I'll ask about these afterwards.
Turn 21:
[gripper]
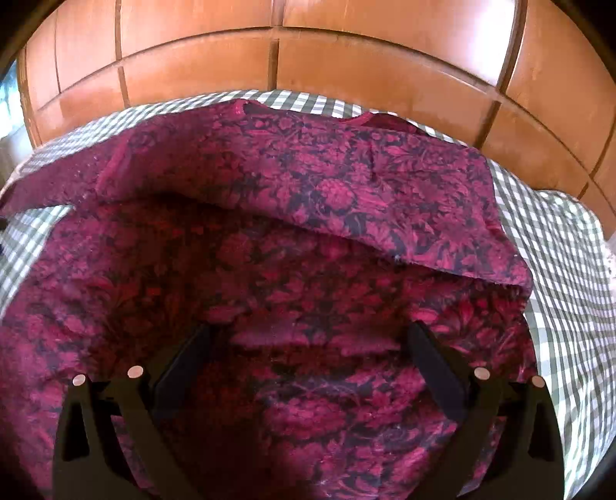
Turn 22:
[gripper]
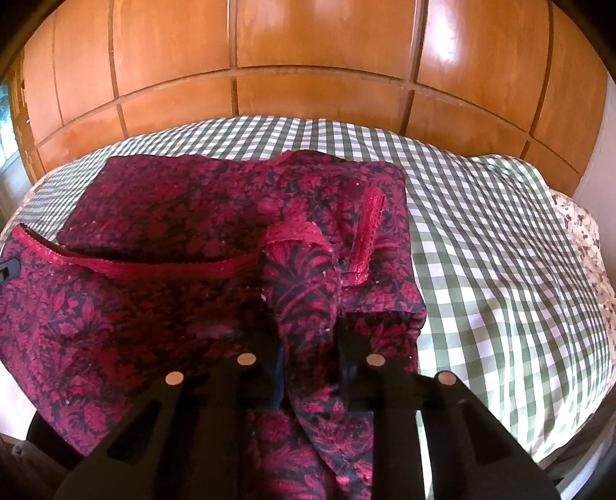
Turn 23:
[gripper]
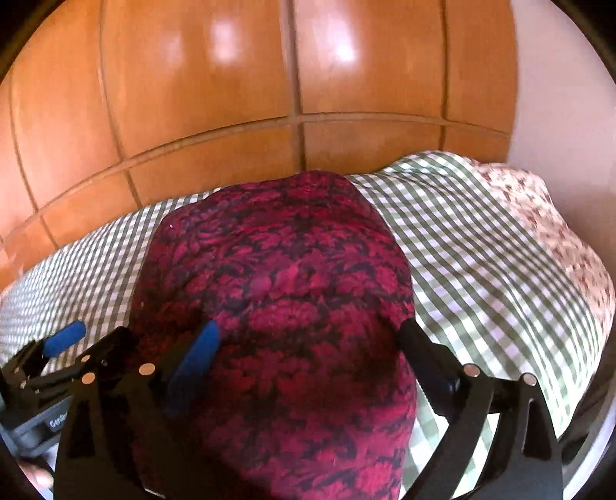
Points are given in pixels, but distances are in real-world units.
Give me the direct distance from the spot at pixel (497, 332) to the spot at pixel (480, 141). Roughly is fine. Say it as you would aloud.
sixty-four centimetres

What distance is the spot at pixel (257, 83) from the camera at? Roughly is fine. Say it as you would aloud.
thirty-six centimetres

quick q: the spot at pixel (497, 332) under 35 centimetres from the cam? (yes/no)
yes

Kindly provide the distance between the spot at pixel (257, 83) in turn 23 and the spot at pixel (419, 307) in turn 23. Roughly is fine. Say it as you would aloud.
forty-six centimetres

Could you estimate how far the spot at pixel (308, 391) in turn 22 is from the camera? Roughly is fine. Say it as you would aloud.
nine centimetres

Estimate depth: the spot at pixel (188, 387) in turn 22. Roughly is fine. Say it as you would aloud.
six centimetres

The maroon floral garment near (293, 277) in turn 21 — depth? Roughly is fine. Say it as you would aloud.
twelve centimetres

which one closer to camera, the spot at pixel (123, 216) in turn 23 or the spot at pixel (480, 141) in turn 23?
the spot at pixel (123, 216) in turn 23

